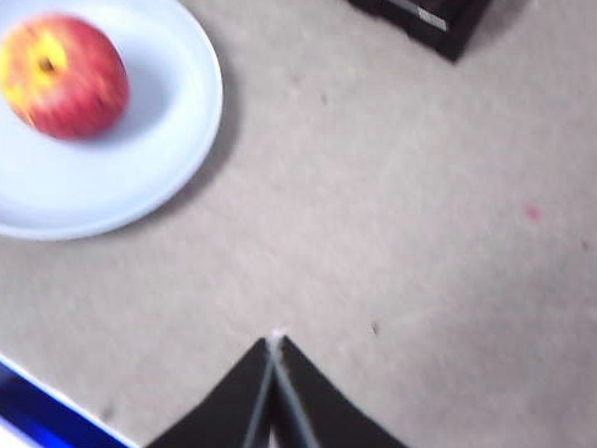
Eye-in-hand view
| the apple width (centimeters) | 6.7 |
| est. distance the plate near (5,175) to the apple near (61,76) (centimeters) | 9.3 |
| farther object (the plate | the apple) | plate |
